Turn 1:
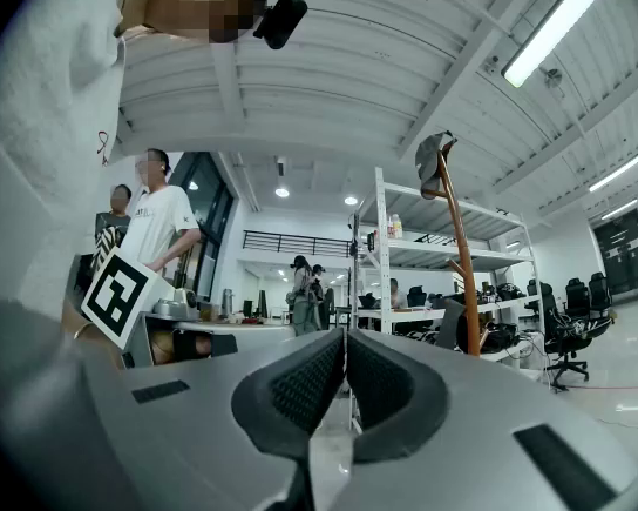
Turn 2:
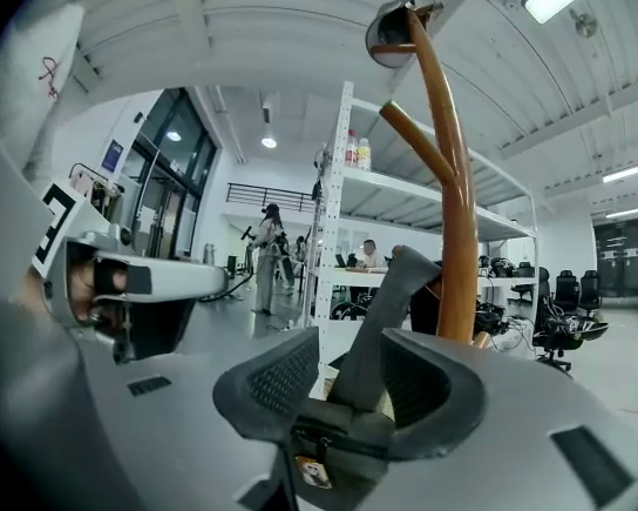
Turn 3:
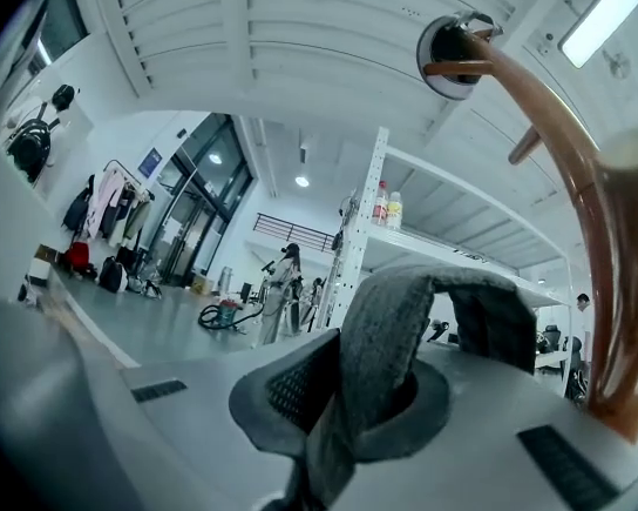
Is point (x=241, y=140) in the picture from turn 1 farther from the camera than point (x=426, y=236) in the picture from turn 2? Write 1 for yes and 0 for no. 0
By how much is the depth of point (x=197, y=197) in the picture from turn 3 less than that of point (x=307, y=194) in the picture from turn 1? 6 feet
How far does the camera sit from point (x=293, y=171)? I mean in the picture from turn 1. Roughly 16 feet
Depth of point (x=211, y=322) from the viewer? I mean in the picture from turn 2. Roughly 6 feet
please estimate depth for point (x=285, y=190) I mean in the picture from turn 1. Roughly 20 feet
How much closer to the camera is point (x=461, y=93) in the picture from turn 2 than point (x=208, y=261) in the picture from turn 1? 14 feet
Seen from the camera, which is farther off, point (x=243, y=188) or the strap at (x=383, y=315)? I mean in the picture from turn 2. Point (x=243, y=188)
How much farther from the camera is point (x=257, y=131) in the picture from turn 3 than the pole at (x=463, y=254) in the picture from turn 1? 12 feet
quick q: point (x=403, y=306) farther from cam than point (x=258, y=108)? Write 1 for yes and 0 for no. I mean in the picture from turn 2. 0
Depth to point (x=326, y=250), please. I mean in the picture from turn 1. Roughly 22 feet
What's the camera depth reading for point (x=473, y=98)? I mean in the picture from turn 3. Roughly 2 feet
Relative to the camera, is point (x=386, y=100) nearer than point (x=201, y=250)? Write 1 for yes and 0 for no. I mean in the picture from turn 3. 1
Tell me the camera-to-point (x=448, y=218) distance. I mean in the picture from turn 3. Roughly 3 feet
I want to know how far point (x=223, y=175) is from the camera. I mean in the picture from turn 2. Roughly 19 feet
